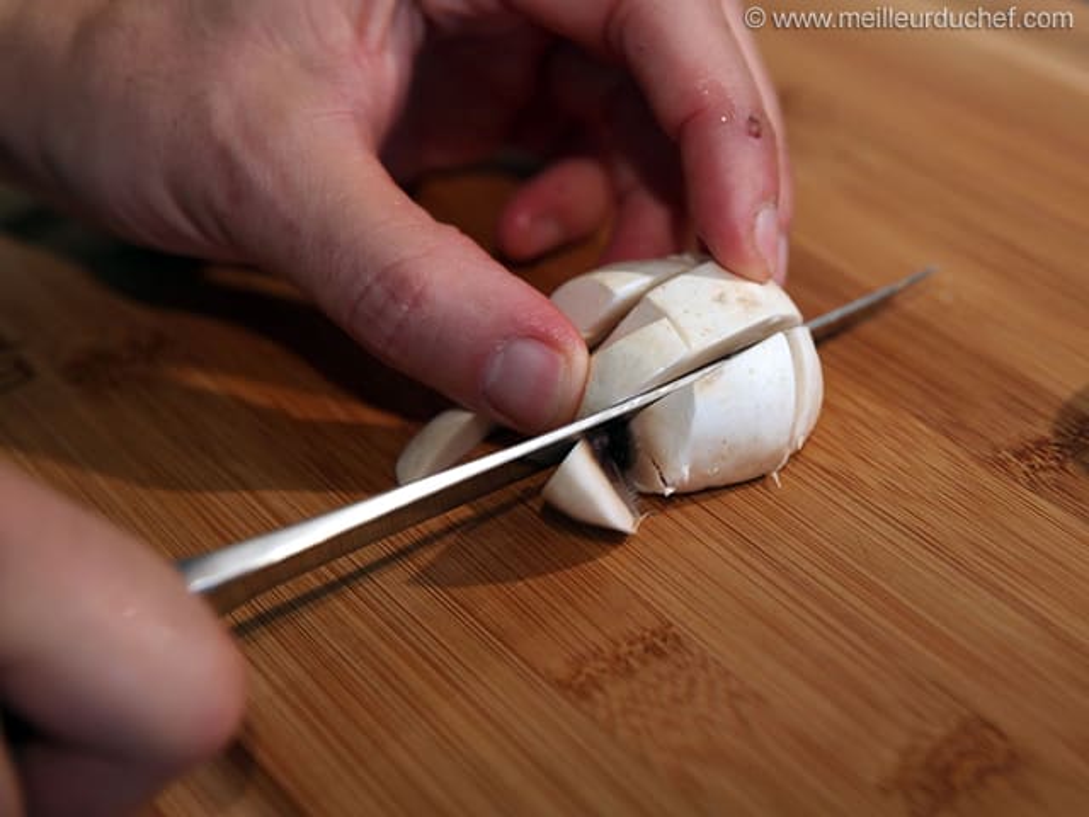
Question: Tell me how far into the scene the knife sits, measured from the camera. (in metres) Reply in plain English.
Answer: It's 0.210 m away.

Question: How far does the spot at column 1006, row 489 lie from the point of view of this shot in metres? Reply in plain English.
Answer: Estimated at 0.232 m.

Question: Camera-to-spot at column 17, row 55 range in metres? Reply in plain English.
Answer: 0.251 m.

Question: Between the knife seen at column 443, row 487 and the spot at column 17, row 55, how far is it in metres? Reply in plain English.
Answer: Roughly 0.104 m in a straight line.

Question: the depth at the spot at column 279, row 55 in metres? Reply in plain English.
Answer: It's about 0.235 m away.

Question: Camera-to-spot at column 215, row 502 range in metres? Reply in plain English.
Answer: It's roughly 0.232 m from the lens.

Question: If you stretched a string from the spot at column 279, row 55 straight to the spot at column 215, row 502, how long would it be in metres? Reply in plain English.
Answer: It comes to 0.066 m.

